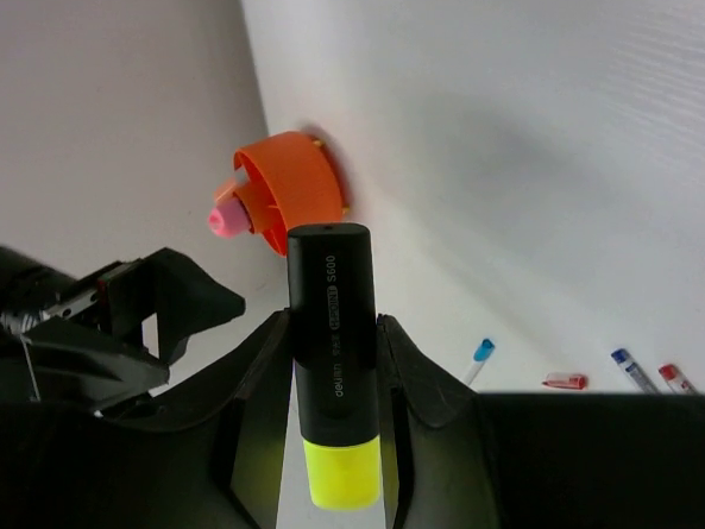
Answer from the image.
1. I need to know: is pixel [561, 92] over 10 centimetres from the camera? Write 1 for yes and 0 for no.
1
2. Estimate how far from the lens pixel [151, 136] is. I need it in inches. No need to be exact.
29 inches.
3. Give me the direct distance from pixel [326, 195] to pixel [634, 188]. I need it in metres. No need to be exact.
0.36 metres.
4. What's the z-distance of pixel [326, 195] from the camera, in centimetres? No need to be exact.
56 centimetres.
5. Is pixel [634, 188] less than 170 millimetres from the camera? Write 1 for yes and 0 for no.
0
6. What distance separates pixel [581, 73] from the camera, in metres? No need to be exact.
0.26 metres.
